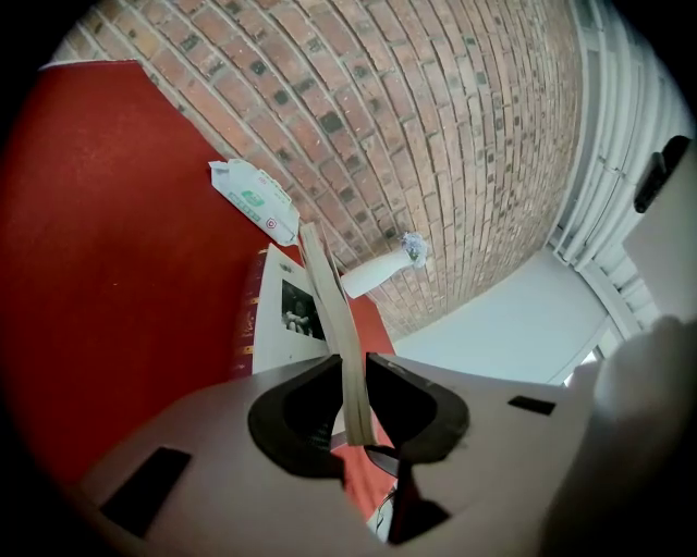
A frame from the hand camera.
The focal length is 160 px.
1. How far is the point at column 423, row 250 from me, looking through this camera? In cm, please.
48.4 cm
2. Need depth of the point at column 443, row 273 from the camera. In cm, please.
85.1 cm
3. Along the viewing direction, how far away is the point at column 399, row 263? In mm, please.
515 mm
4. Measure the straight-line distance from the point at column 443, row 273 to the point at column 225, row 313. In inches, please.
37.9 in
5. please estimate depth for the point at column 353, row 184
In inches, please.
15.6 in
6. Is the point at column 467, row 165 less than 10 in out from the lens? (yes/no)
no
